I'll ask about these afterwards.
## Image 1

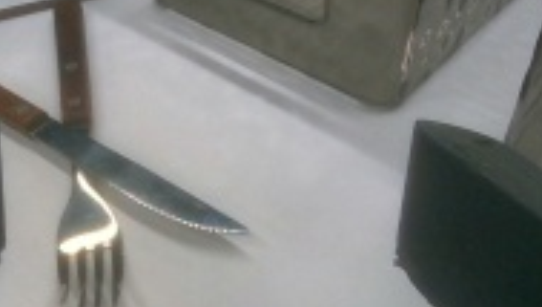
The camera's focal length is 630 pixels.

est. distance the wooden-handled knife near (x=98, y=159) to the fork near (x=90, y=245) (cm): 4
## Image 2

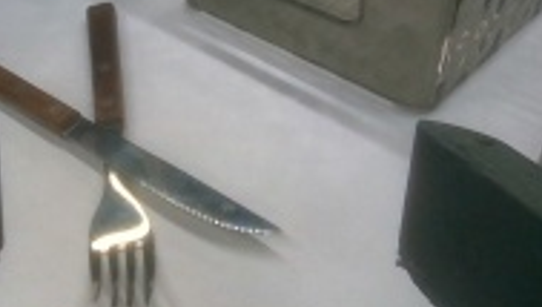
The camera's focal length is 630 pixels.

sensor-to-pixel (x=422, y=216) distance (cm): 10
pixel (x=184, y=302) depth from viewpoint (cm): 21
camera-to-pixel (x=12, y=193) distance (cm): 25
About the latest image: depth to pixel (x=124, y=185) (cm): 25
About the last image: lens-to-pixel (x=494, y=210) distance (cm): 9
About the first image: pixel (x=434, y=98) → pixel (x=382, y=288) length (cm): 10
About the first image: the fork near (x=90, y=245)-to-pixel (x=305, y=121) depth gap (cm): 5
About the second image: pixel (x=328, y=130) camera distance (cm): 27
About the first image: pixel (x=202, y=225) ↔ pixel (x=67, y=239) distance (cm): 5
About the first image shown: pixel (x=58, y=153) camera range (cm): 25
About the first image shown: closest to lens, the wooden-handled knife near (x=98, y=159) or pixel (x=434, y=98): wooden-handled knife near (x=98, y=159)
